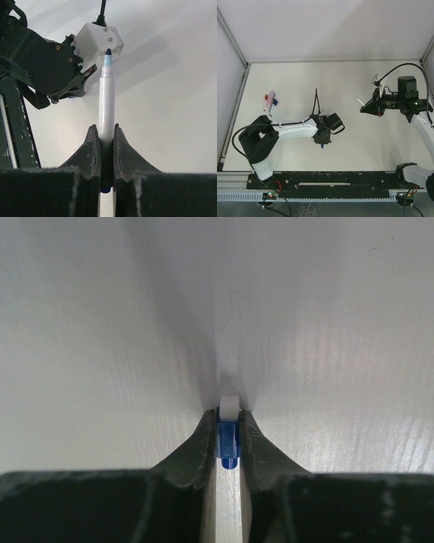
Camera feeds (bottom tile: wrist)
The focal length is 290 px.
| the point at (232, 288) camera depth (inches) | 5 |
| the point at (61, 372) depth from viewpoint (inches) | 6 |
| the short blue cap at (228, 440) depth from viewpoint (inches) | 6 |
| the point at (272, 339) range from camera (inches) | 5 |
| 3D distance between the short blue cap at (228, 440) and the point at (123, 323) (inches) | 3 |
| the point at (181, 367) z distance from camera (inches) | 5 |
| the point at (123, 323)/the point at (161, 435) closer to camera | point at (123, 323) |
| the point at (62, 418) depth from viewpoint (inches) | 6 |
